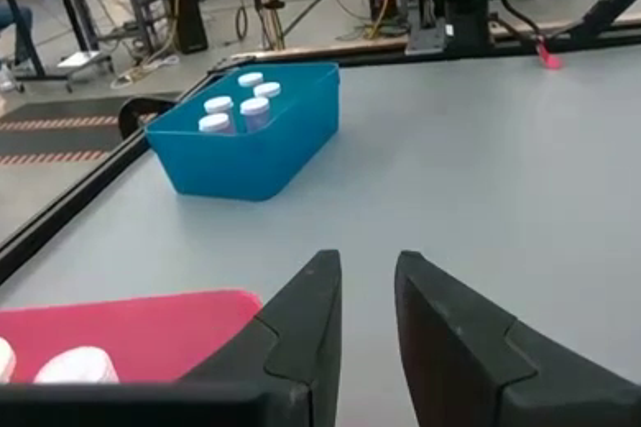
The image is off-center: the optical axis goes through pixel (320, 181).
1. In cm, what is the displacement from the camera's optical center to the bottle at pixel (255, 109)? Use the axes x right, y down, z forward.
[-6.2, -6.9, 51.3]
